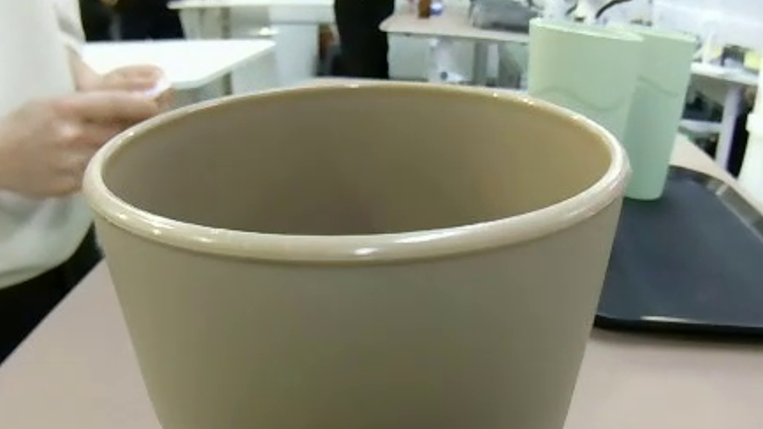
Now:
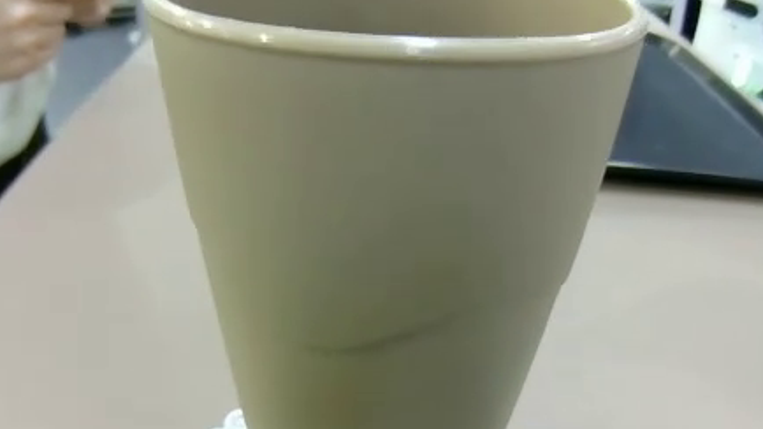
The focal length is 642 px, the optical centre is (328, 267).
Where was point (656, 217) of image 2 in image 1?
[693, 373]
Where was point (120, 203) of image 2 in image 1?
hidden
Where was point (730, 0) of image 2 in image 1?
out of view
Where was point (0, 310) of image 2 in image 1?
out of view
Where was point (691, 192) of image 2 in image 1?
[730, 345]
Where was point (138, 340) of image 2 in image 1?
out of view
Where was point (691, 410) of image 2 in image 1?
out of view
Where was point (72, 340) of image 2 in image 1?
out of view
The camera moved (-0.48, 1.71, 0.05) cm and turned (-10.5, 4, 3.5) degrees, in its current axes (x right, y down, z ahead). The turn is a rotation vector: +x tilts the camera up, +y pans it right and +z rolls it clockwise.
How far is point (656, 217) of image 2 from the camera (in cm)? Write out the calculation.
Match in image 1: (693, 373)
Lens distortion: too large to triangulate
Depth: about 33.8 cm
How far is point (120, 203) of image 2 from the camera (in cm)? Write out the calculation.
Match in image 1: hidden, so can't triangulate
Depth: about 34.6 cm
